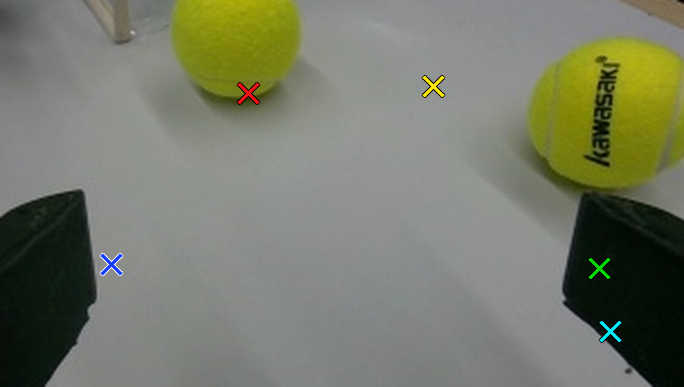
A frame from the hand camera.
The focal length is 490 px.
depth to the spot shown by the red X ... 248mm
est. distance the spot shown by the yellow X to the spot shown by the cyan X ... 224mm
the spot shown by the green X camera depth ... 87mm
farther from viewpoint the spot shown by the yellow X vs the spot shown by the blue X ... The spot shown by the yellow X
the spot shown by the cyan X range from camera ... 86mm
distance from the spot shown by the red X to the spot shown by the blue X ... 110mm
